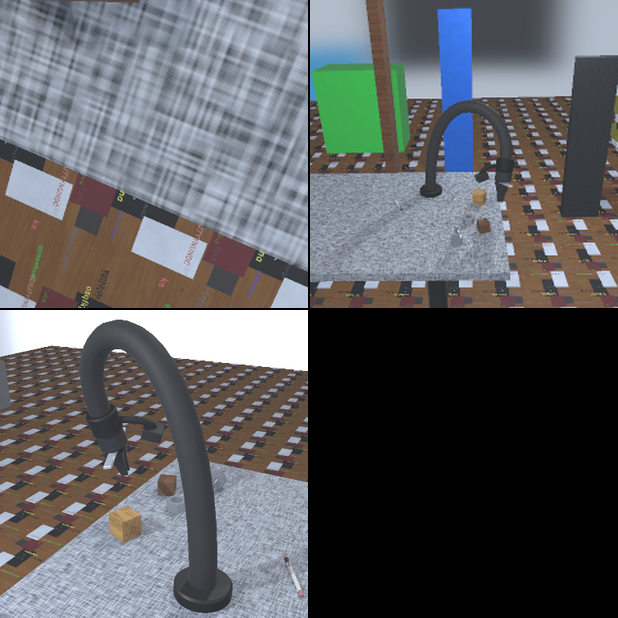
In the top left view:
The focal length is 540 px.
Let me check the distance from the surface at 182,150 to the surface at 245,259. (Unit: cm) 76.2 centimeters
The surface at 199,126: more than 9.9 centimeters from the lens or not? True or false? True
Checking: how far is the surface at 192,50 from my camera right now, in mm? 152 millimeters
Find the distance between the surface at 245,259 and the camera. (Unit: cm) 88.7 centimeters
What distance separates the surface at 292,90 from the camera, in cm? 14.7 centimeters
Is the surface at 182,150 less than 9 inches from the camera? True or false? True
